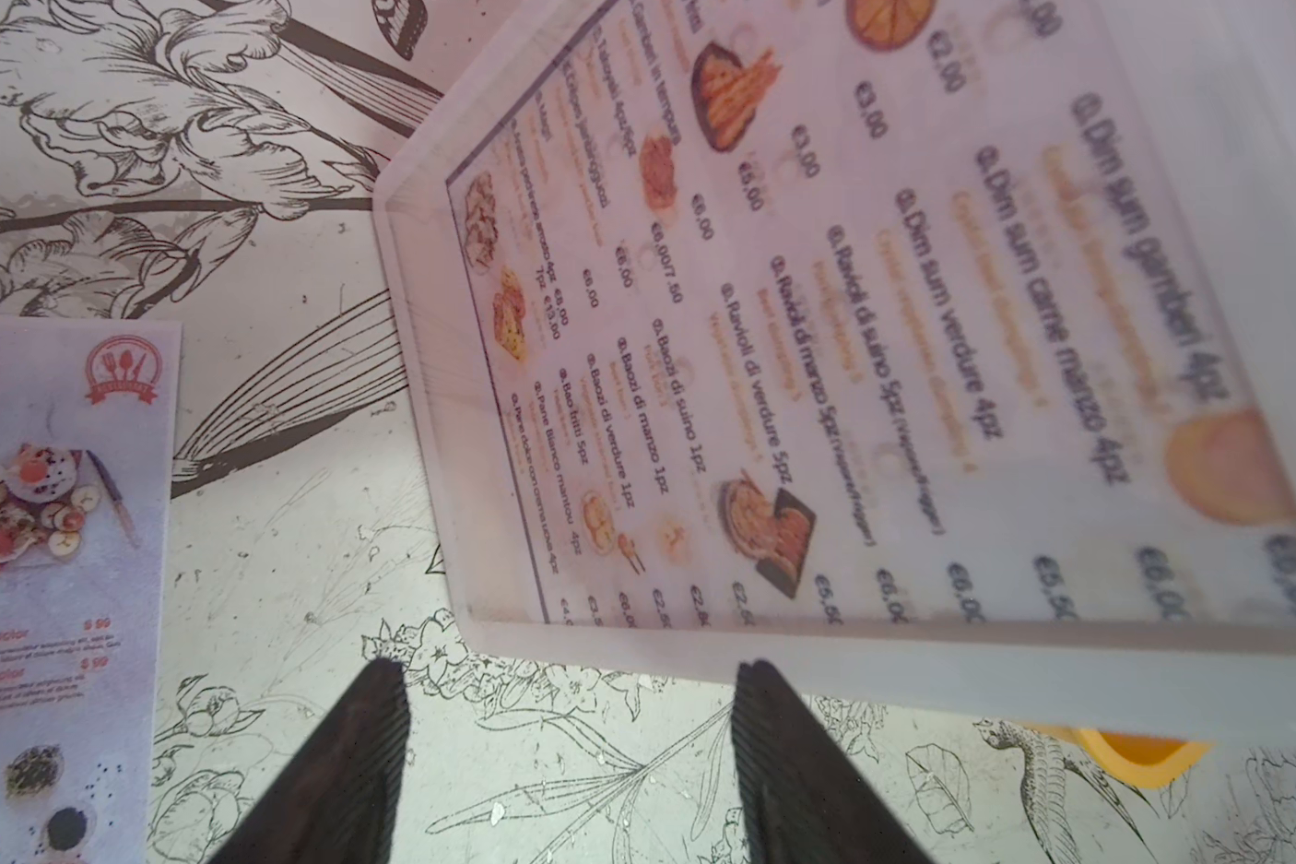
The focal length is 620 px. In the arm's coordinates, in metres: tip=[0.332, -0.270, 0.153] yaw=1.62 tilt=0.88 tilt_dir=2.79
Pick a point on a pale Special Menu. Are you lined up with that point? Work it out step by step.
Pale Special Menu: pixel (873, 391)
Going straight down, the gripper lands at: (404, 622)
Error right in the picture ~ 0.047 m
Error up in the picture ~ 0.045 m
Picture right, in the arm's axes = (cos(yaw), sin(yaw)) = (cos(1.62), sin(1.62)) = (-0.049, 0.999)
Picture up, in the arm's axes = (-sin(yaw), cos(yaw)) = (-0.999, -0.049)
Move = error right * picture right + error up * picture up = 0.047 * (-0.049, 0.999) + 0.045 * (-0.999, -0.049) = (-0.047, 0.045) m
Target = tip + move = (0.332, -0.270) + (-0.047, 0.045) = (0.285, -0.225) m
Distance to move = sqrt((-0.047)**2 + 0.045**2) = 0.065 m
Lined up (within 0.02 m)? 0.065 >= 0.02, so no
